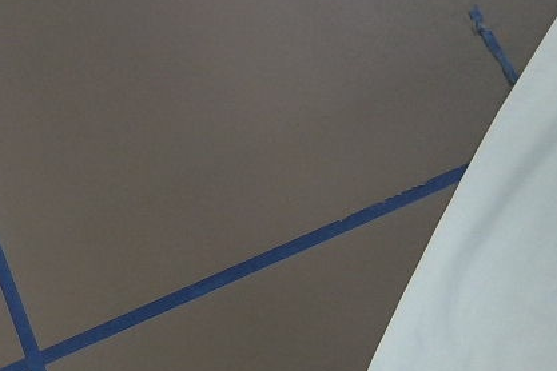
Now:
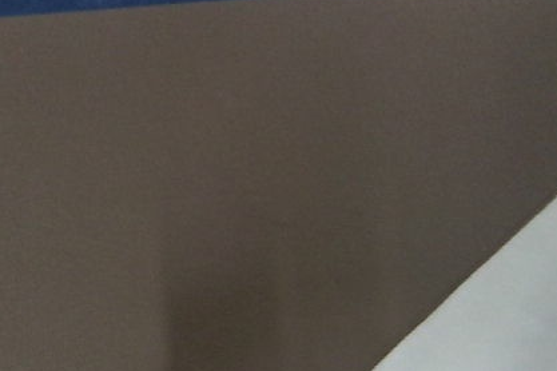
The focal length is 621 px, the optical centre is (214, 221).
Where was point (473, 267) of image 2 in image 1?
[377, 344]
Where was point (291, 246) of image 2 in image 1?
[305, 360]
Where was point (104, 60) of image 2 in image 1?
[209, 313]
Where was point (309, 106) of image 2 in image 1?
[291, 303]
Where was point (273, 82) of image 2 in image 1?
[274, 299]
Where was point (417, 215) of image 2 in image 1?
[348, 331]
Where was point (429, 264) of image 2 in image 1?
[360, 349]
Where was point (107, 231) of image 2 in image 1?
out of view
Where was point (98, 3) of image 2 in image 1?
[199, 293]
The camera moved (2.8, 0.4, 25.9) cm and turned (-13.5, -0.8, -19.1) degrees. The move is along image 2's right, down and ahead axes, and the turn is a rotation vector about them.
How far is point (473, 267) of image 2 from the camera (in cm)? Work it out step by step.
In image 1: (377, 344)
Lens distortion: small
With the camera's turn undone = (377, 344) rotated by (13.5, 0.8, 19.1) degrees = (357, 246)
Parallax in x = 357 - 473 = -116 px
Pixels from centre = 357 - 214 = 143 px
Depth = (focal length * move right - pixels from centre * move ahead) / parallax = (621 * 2.8 - 143 * 25.9) / (-116) = (1738.8 - 3703.7) / (-116) = -1964.9 / (-116) = 16.9 cm
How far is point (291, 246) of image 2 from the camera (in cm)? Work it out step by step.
In image 1: (305, 360)
Lens distortion: small
With the camera's turn undone = (305, 360) rotated by (13.5, 0.8, 19.1) degrees = (286, 237)
Parallax in y = 237 - 246 = -9 px, too small to triangulate
Depth ≈ 17.0 cm
